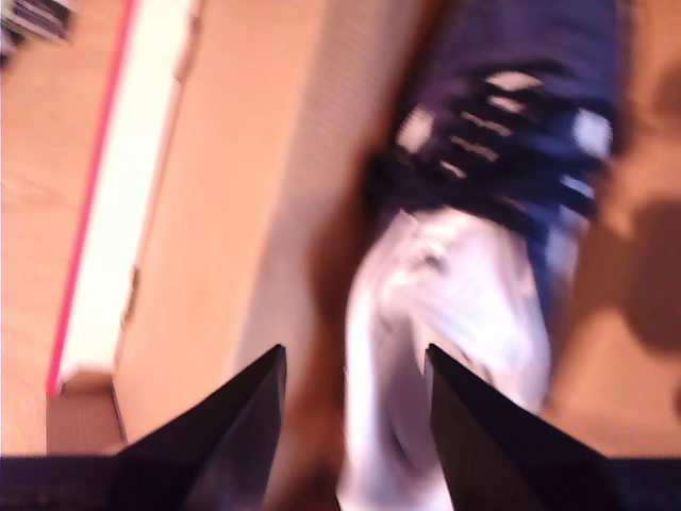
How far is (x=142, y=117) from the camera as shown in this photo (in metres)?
0.338

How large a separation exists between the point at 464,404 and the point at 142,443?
0.199ft

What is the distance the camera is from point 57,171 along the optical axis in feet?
1.348

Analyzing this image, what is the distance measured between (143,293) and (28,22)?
248mm

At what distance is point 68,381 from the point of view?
1.151ft

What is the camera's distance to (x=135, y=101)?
1.099 ft

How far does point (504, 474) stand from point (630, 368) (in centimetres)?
17.4

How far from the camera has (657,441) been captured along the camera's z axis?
211 mm

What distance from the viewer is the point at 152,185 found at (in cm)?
35.1

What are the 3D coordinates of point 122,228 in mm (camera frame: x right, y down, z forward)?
(-161, -20, 349)

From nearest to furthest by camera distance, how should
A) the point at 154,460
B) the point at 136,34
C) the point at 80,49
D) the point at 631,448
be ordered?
the point at 154,460 → the point at 631,448 → the point at 136,34 → the point at 80,49

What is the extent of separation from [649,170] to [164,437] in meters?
0.233

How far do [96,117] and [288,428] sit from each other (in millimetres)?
307

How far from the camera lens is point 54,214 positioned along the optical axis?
1.341ft

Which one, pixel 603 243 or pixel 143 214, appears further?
pixel 143 214

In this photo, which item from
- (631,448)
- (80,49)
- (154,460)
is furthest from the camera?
(80,49)

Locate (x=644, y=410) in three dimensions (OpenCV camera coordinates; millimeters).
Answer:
(132, 69, 216)

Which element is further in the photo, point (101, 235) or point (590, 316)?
point (101, 235)

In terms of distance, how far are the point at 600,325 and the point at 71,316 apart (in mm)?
339

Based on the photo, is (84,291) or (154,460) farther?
(84,291)

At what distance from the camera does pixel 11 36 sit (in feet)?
1.428

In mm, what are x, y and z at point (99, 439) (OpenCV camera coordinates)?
(-161, 120, 317)

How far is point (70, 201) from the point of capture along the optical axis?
40.2 cm
